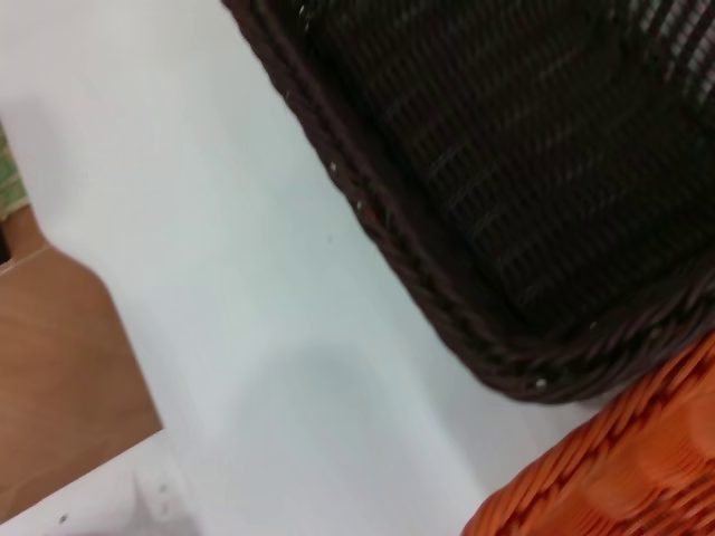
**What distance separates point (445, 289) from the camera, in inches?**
9.3 inches.

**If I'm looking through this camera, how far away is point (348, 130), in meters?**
0.262 meters.

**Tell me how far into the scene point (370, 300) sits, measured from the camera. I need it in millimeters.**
340 millimeters.

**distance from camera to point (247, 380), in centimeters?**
34.1 centimeters.

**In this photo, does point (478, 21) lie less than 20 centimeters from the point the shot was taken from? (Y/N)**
N.

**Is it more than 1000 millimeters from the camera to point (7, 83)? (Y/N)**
N.

